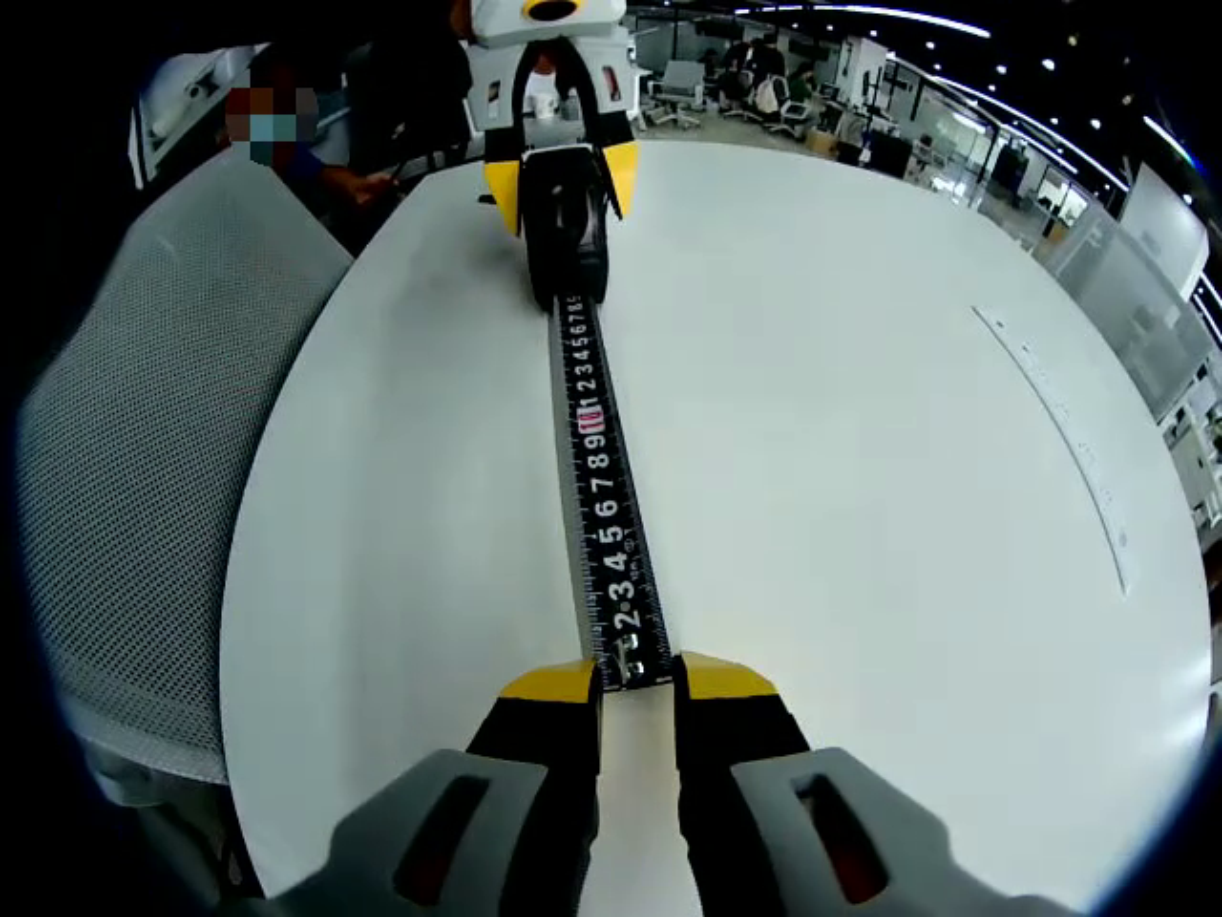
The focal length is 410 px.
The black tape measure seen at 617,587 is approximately 25 mm in width.
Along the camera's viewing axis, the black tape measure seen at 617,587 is 128 mm out.
